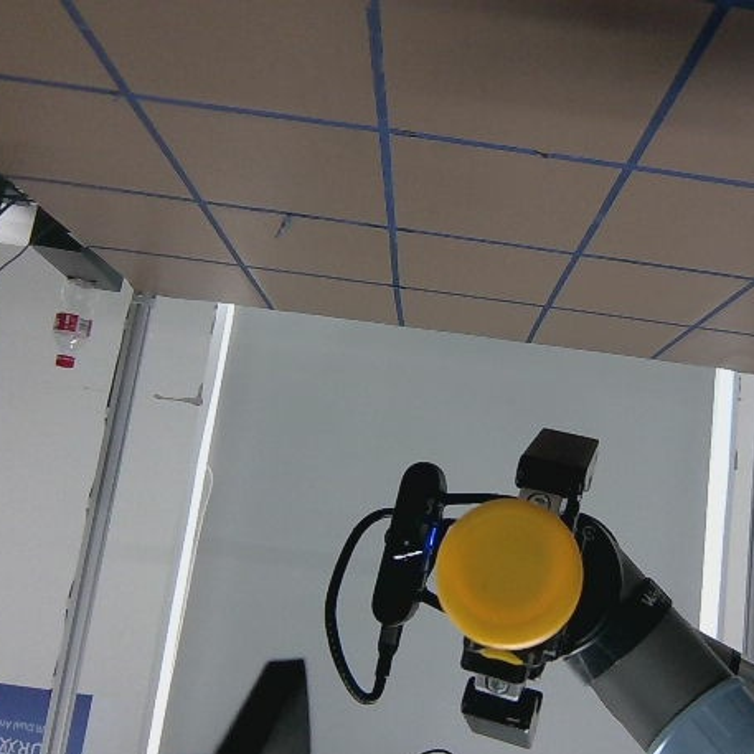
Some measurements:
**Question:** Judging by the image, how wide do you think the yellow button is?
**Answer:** 3.8 cm

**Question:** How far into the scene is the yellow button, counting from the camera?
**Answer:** 20.3 cm

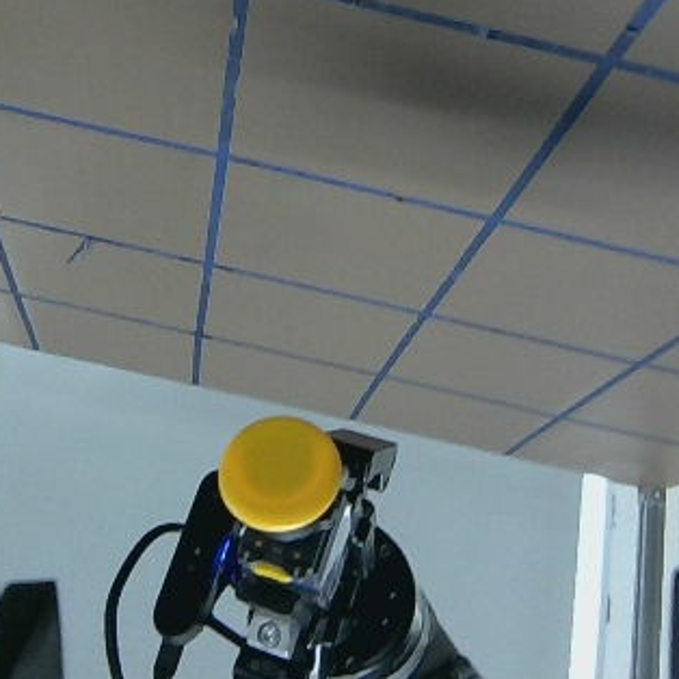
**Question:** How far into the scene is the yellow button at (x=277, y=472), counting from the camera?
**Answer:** 41.8 cm

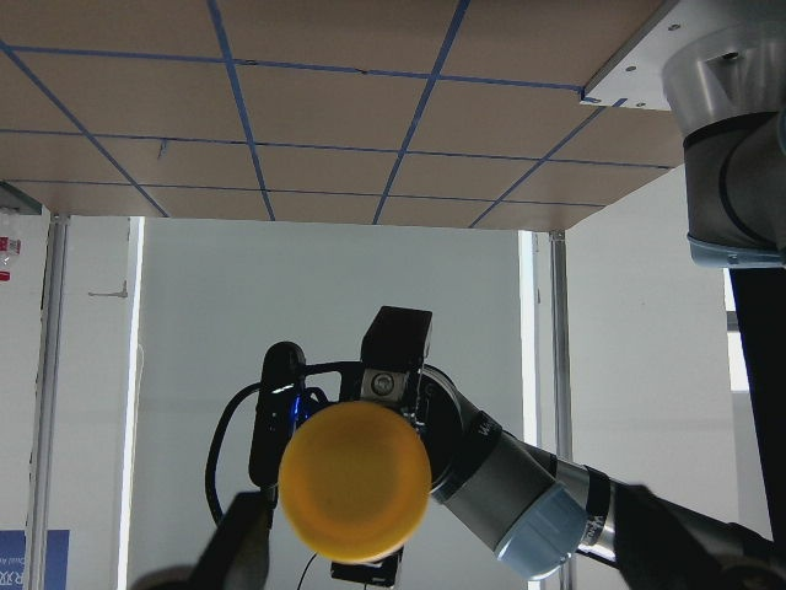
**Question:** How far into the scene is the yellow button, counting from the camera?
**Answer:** 15.8 cm

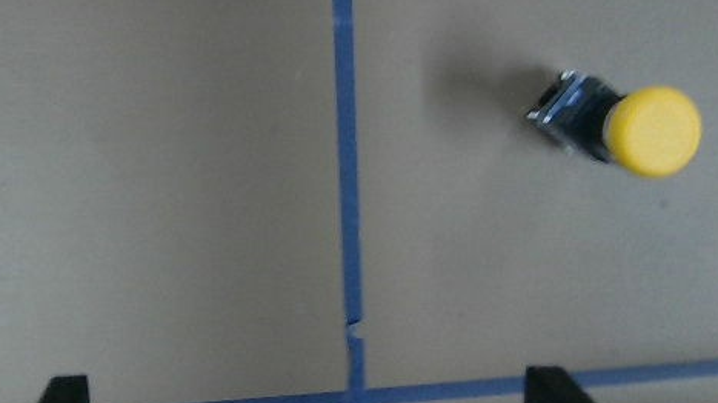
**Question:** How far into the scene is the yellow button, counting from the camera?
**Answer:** 28.6 cm

